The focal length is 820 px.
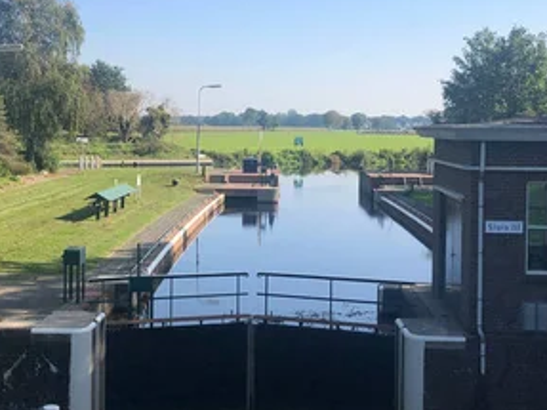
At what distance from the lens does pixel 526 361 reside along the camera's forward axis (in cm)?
1140

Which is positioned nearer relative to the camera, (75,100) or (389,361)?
(389,361)

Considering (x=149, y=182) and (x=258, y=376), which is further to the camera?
(x=149, y=182)

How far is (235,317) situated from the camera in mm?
14042

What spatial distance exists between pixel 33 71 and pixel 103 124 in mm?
23715

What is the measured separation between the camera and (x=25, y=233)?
76.9 feet

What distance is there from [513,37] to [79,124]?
2802 cm

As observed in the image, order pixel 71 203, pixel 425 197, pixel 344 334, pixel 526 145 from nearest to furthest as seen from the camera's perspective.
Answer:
pixel 526 145
pixel 344 334
pixel 71 203
pixel 425 197

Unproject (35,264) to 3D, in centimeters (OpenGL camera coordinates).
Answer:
(-539, -133, -1842)

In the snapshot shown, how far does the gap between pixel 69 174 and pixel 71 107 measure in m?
5.39

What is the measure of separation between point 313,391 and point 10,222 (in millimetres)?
15504

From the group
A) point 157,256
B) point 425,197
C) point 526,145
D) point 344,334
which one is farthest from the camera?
point 425,197

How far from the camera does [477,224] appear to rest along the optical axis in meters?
11.7

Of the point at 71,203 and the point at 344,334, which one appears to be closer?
the point at 344,334

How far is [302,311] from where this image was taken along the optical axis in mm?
17200

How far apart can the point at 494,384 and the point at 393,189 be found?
3810 centimetres

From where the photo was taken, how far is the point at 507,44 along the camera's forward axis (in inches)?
2057

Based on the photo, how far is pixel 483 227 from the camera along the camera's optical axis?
1160cm

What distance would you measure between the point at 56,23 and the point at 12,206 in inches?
724

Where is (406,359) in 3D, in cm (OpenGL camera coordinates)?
(192, -222, -1191)

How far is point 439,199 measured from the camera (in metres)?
14.5

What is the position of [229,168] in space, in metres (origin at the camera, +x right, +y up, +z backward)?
(-3.40, 2.82, -62.82)

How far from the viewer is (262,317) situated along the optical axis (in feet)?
46.0
